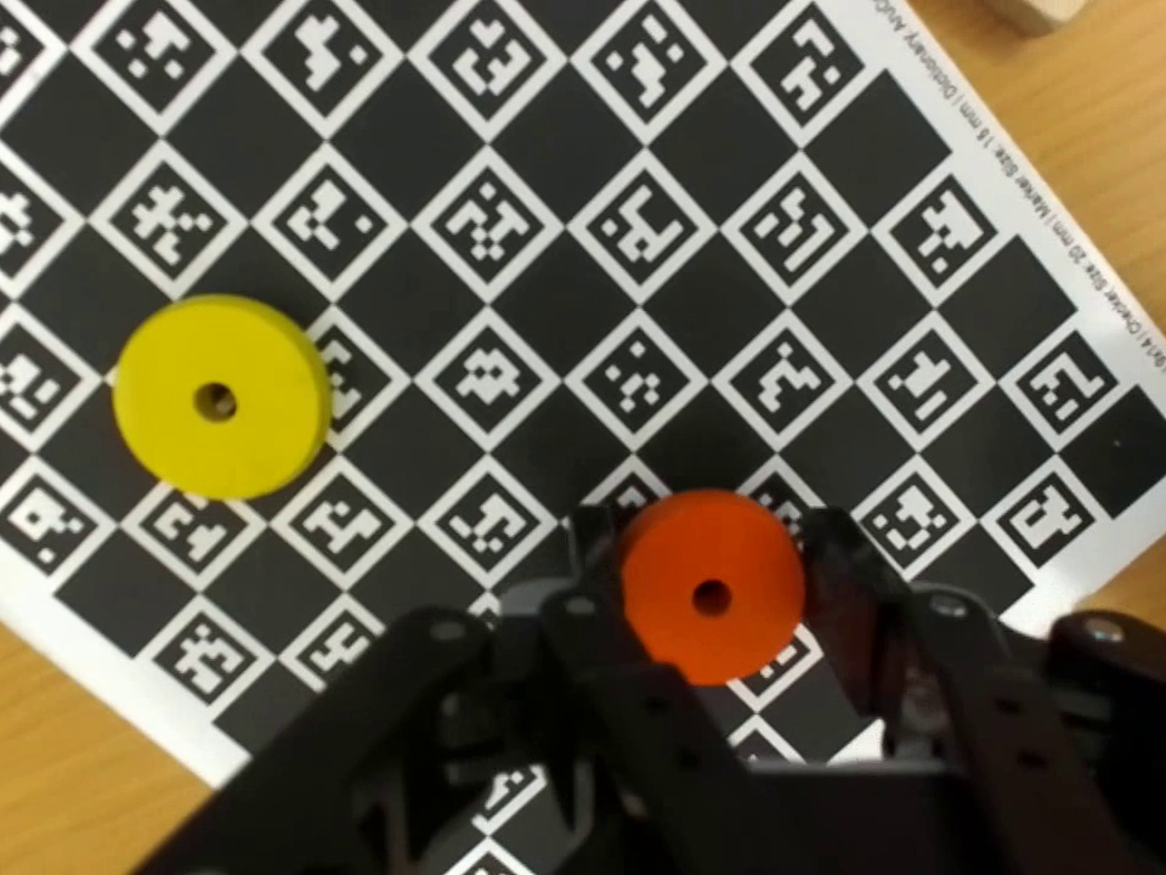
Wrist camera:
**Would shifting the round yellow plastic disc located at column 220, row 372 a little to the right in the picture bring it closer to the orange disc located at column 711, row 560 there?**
yes

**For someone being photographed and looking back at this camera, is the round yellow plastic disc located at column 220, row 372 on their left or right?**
right

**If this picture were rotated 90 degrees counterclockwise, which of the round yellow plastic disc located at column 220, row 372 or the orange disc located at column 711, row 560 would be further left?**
the round yellow plastic disc

